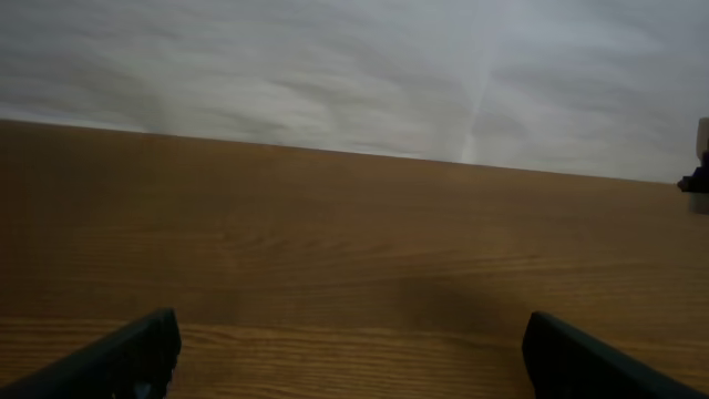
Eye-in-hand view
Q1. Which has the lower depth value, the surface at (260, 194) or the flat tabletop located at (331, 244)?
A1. The flat tabletop located at (331, 244).

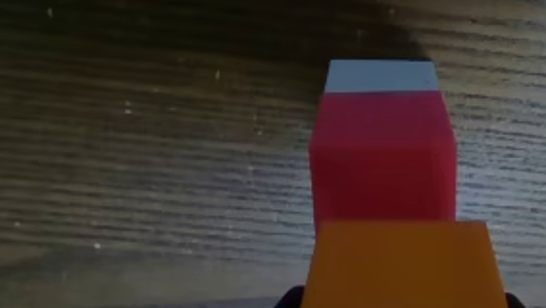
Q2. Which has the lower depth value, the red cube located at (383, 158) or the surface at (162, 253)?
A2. The red cube located at (383, 158).

